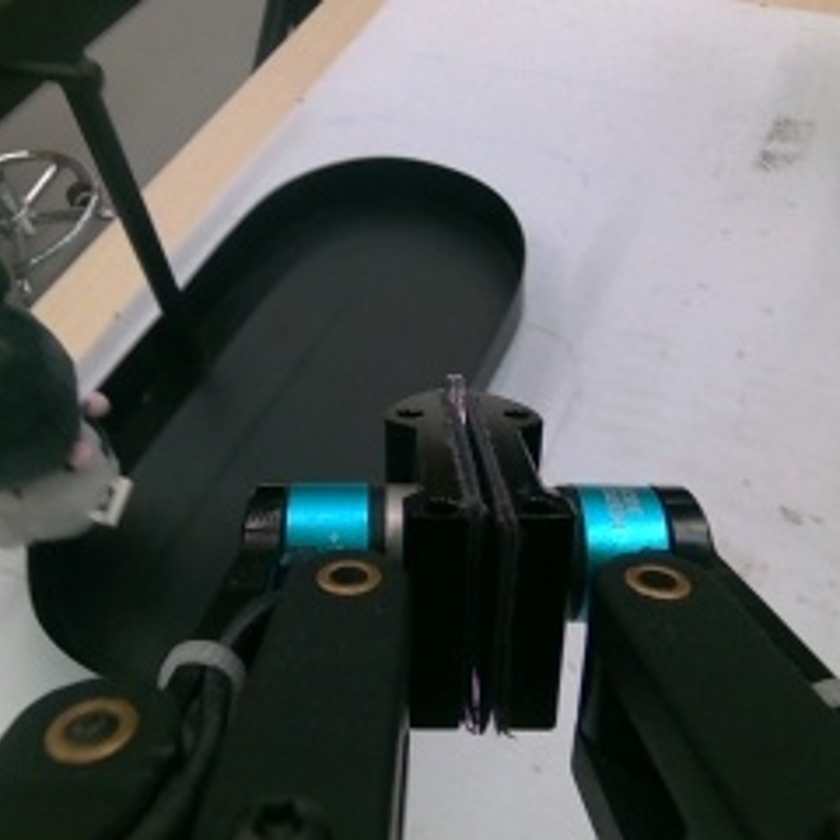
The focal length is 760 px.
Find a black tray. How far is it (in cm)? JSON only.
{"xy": [351, 299], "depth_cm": 39.8}
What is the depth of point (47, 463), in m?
0.258
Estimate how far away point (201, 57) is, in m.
1.705
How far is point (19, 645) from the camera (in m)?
0.311
